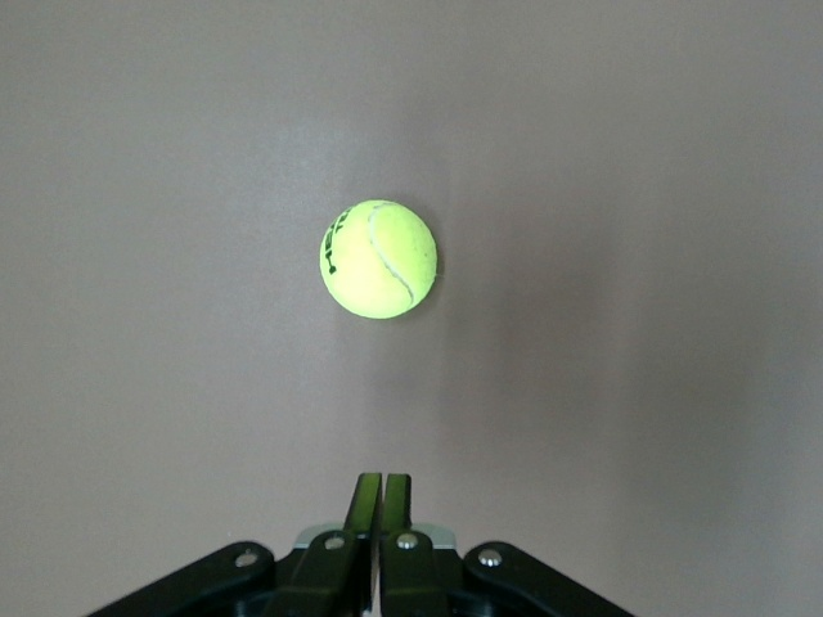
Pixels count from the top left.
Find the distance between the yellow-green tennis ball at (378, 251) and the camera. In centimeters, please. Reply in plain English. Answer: The yellow-green tennis ball at (378, 251) lies at roughly 25.9 centimeters from the camera.
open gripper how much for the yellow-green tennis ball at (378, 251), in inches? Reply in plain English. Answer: To grasp the yellow-green tennis ball at (378, 251), the gripper must open about 2.5 inches.
